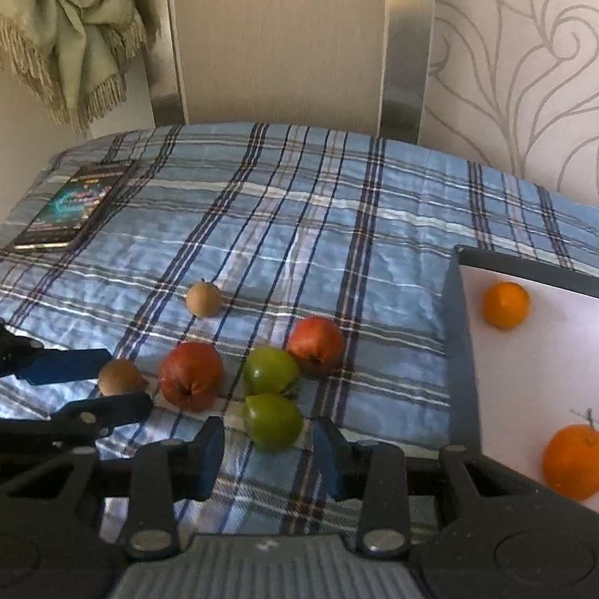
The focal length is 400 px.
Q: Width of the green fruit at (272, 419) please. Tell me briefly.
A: Something like 28 mm.
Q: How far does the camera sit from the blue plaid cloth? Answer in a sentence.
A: It's roughly 317 mm from the lens.
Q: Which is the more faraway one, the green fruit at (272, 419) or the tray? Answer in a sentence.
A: The tray is more distant.
